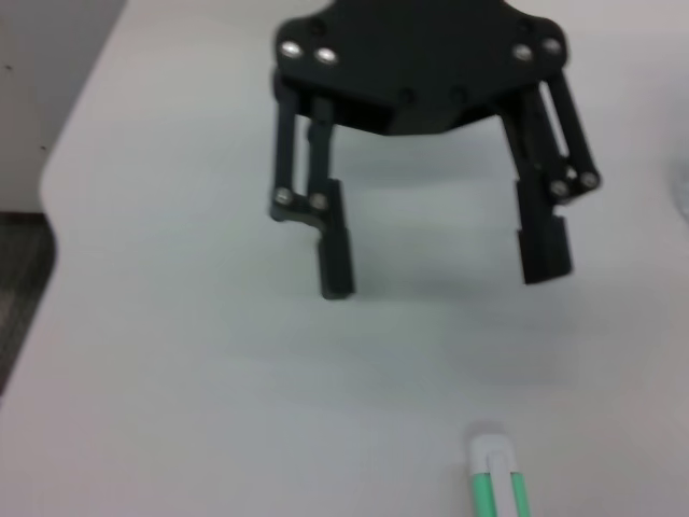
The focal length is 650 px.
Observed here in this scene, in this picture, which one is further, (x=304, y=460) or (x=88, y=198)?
(x=88, y=198)

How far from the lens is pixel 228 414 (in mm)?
228

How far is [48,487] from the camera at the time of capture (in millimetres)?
210

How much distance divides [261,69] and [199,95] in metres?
0.040

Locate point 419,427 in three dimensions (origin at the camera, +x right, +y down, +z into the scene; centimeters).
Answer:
(2.3, 5.8, 22.7)

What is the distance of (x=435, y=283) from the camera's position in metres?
0.270

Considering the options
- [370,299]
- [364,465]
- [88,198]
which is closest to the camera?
[364,465]

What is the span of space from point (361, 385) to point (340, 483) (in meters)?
0.037

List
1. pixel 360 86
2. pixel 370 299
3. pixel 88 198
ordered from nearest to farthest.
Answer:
pixel 360 86 → pixel 370 299 → pixel 88 198

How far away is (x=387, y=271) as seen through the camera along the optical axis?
0.898 feet

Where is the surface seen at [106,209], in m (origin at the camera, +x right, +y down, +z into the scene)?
(-0.110, -0.023, 0.293)

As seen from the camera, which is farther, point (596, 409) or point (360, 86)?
point (596, 409)

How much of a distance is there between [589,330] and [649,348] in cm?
2.2

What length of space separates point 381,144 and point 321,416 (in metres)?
0.153

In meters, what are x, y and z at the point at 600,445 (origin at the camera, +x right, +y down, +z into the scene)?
(0.085, 0.063, 0.225)

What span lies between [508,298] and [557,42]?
114 millimetres

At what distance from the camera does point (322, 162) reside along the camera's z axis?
164 mm

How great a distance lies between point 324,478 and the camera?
0.214 metres

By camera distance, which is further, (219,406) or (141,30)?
(141,30)

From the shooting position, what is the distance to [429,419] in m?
0.229

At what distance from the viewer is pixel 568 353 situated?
0.818 ft

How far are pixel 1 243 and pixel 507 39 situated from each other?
1.417 m

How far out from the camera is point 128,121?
336mm
